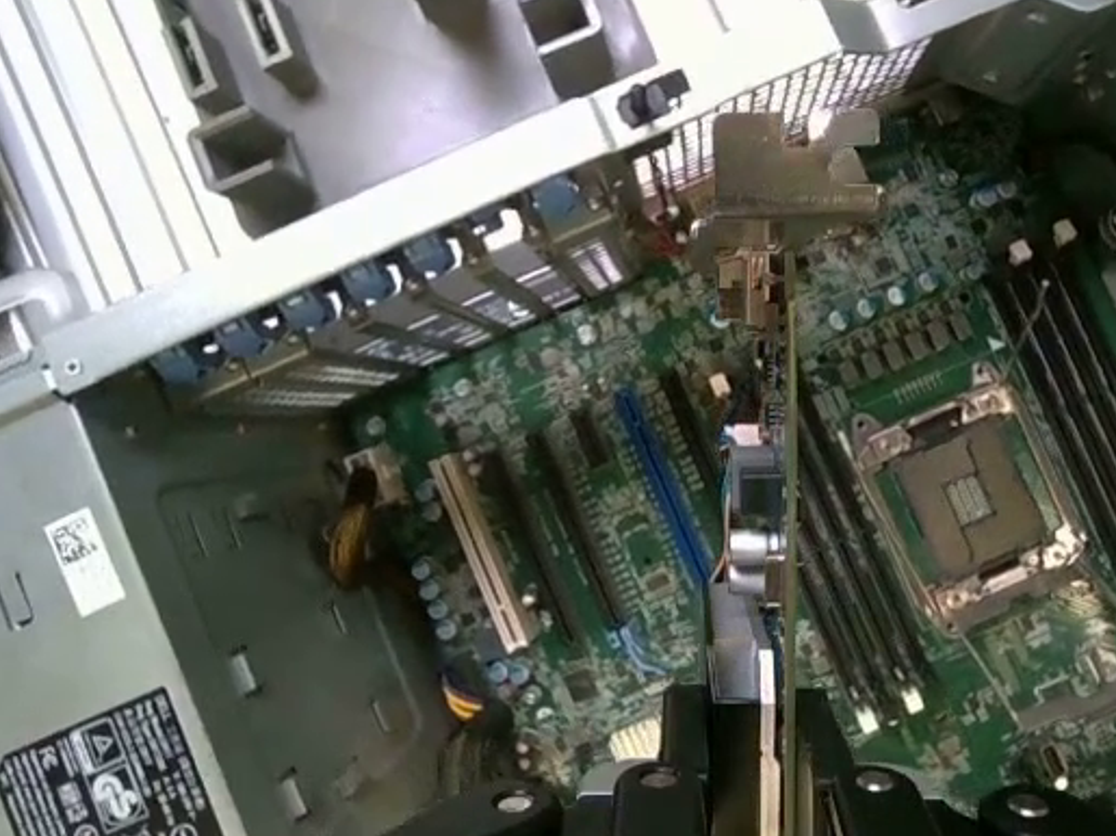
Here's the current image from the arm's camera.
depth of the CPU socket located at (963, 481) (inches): 14
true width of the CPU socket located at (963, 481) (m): 0.08
